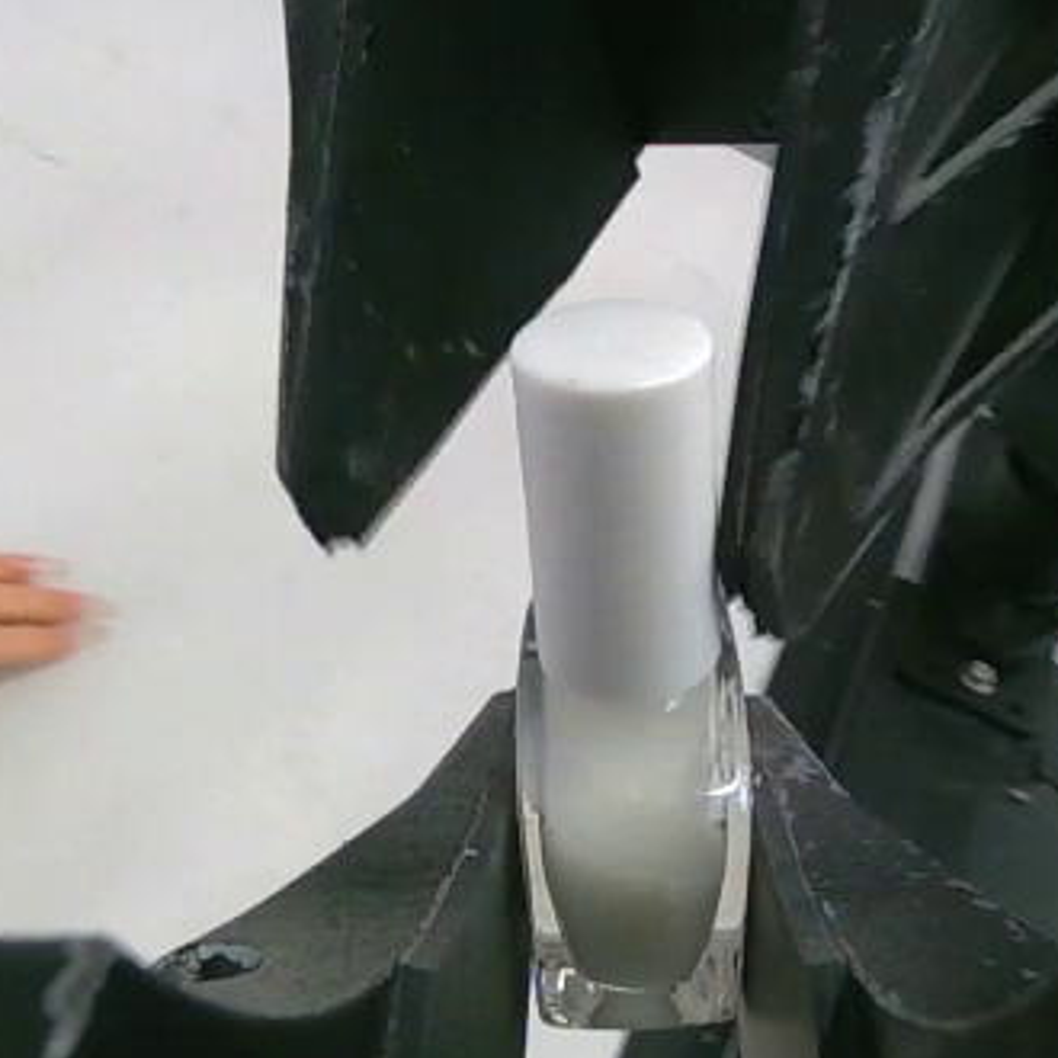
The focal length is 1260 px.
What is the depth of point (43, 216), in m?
0.574
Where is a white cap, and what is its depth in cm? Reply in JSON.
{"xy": [613, 373], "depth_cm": 9.4}
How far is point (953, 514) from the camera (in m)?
0.602
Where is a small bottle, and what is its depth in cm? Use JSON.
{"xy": [633, 748], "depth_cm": 11.4}
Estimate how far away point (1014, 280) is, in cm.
13.2
